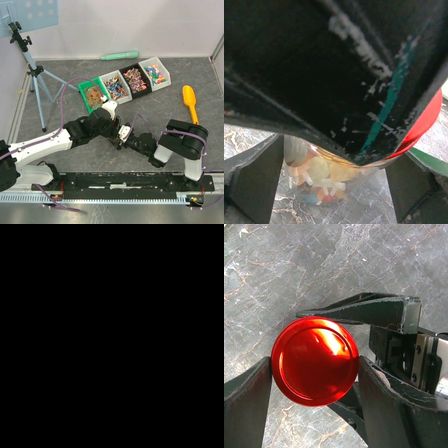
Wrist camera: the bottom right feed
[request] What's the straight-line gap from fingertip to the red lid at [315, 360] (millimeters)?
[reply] 14
